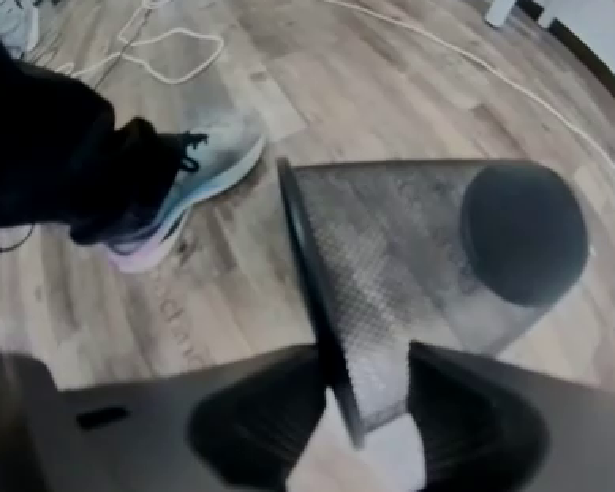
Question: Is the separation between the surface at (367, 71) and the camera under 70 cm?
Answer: yes

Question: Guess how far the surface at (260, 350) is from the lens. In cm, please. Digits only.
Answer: 31.1

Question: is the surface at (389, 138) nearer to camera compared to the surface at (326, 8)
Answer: yes

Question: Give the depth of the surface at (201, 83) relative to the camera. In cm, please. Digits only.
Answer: 44.4

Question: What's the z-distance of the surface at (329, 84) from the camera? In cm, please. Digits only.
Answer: 41.5

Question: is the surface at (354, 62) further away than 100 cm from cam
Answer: no

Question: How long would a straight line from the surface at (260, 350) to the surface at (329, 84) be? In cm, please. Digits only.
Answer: 48.2

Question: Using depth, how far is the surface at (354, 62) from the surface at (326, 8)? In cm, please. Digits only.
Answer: 29.7

